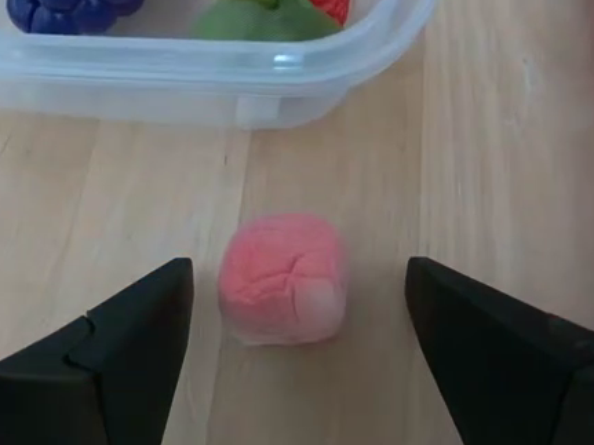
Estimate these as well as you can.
Operator: Looking at the picture, what's the actual width of the pink ball?
Robot: 2.6 centimetres or so.
Operator: Give the depth of the pink ball relative to the camera.
Robot: About 8.9 centimetres.
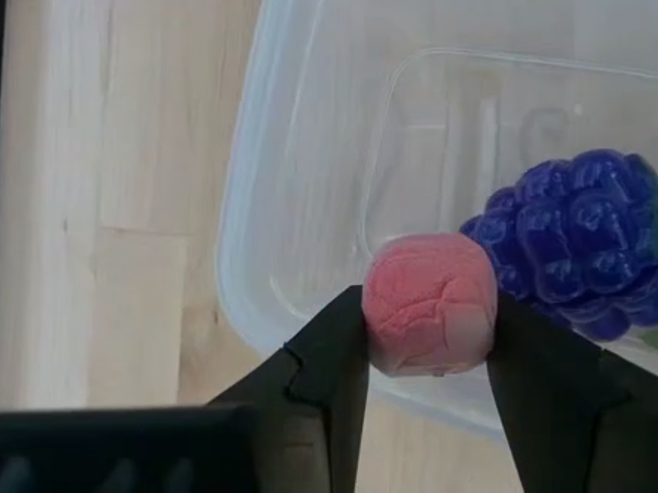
Operator: Give the depth of the pink ball relative to the camera.
Robot: About 8.9 centimetres.
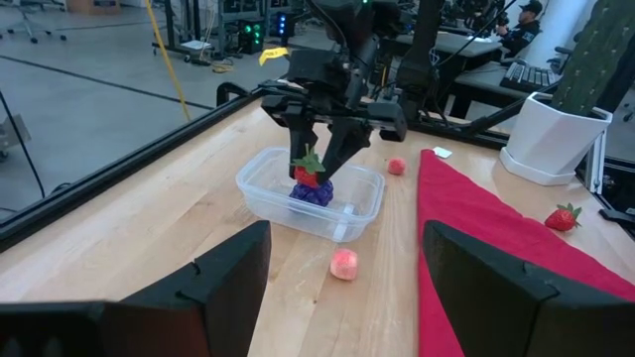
Operator: Give the depth of the pink ball located at column 344, row 257 relative to the camera.
Robot: About 32.8 centimetres.
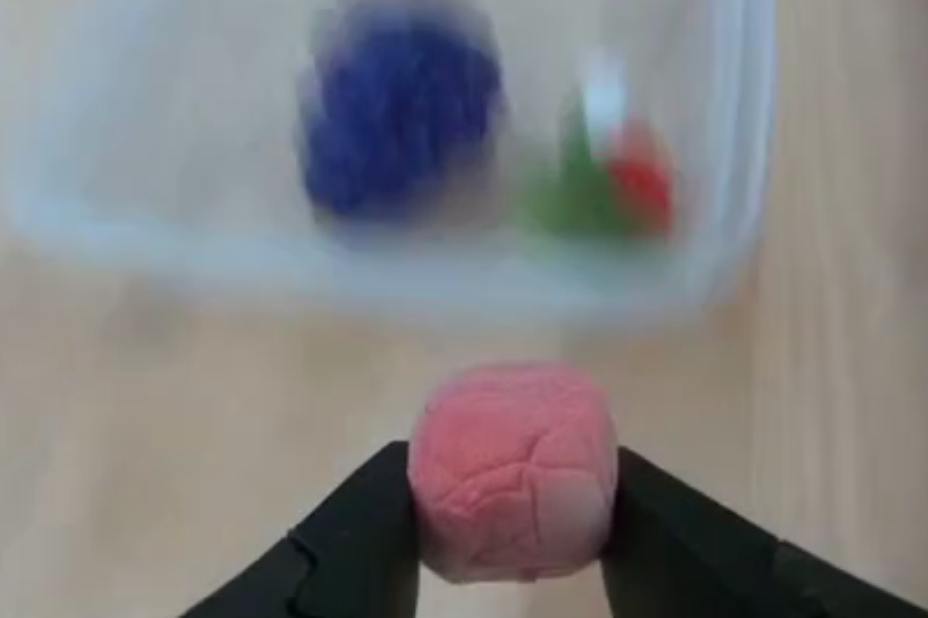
Operator: Give the depth of the pink ball relative to the camera.
Robot: About 8.7 centimetres.
